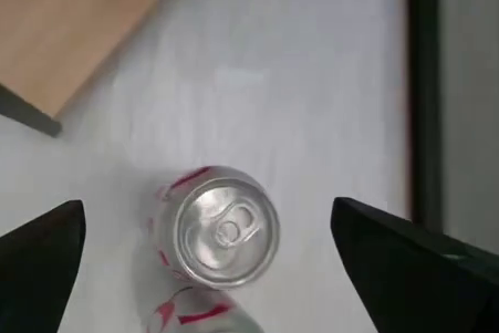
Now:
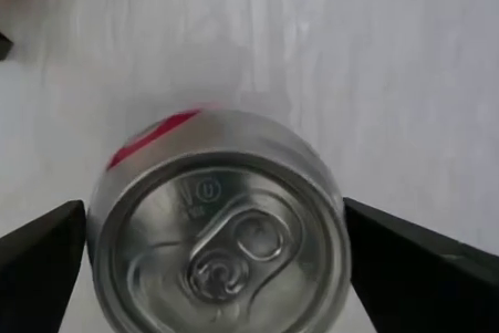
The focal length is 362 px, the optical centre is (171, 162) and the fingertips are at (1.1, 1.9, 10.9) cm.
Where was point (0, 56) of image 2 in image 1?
[54, 136]
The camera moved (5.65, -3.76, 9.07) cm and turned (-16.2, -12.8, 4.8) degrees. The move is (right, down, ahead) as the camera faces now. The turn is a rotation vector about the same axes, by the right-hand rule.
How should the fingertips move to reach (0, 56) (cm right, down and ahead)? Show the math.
Match in image 1: (54, 136)
Lens distortion: small
With the camera's turn undone = (54, 136) rotated by (16.2, 12.8, -4.8) degrees = (129, 39)
Parallax in x = 129 - 0 = 129 px
Pixels from centre = 129 - 171 = -42 px
Depth = (focal length * move right - pixels from centre * move ahead) / parallax = (362 * 5.65 - (-42) * 9.07) / 129 = (2045.3 - (-380.94)) / 129 = 2426.24 / 129 = 18.8 cm
Right of the camera = (x - centre x) * depth / focal length = (0 - 171) * 18.8 / 362 = -8.9 cm
Down from the camera = (y - centre y) * depth / focal length = (56 - 162) * 18.8 / 362 = -5.5 cm
Offset = (right, down, depth) - fingertips = (-8.9, -5.5, 18.8) - (1.1, 1.9, 10.9) = (-10.0, -7.4, 7.9) cm
Would the fingertips close on that exact spot? no
